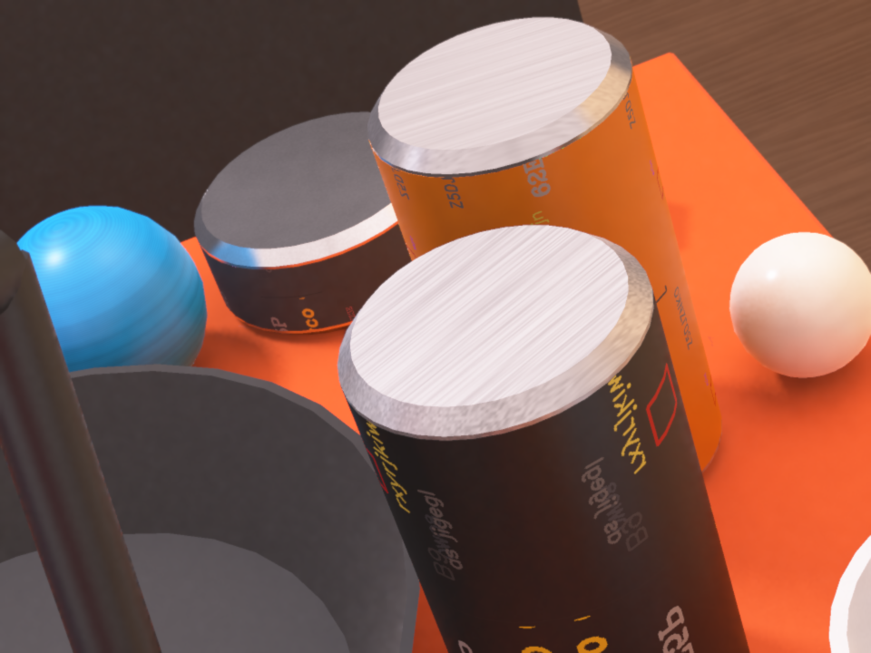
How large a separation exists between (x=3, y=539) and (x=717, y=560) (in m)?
0.238

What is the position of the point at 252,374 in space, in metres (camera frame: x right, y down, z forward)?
(-0.058, 0.015, 0.603)

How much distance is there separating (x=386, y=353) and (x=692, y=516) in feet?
0.242

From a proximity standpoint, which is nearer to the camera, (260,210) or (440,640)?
(440,640)

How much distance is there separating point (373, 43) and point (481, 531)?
1.744ft

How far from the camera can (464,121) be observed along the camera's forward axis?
0.443m

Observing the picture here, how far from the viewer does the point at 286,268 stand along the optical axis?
0.590 meters

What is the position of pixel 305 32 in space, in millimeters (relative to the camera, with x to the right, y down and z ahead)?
(-59, -134, 864)

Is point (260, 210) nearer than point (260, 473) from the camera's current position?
No

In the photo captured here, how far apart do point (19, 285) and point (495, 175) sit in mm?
195

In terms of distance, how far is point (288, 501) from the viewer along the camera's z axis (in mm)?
514

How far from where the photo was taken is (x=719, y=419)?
1.676 feet

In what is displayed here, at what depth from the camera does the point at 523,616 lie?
387 millimetres

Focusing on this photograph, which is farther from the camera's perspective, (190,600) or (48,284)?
(48,284)

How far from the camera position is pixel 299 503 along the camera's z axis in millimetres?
510

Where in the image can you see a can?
(301, 228)

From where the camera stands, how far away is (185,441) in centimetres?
53.6

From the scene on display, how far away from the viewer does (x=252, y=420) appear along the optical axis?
521 millimetres
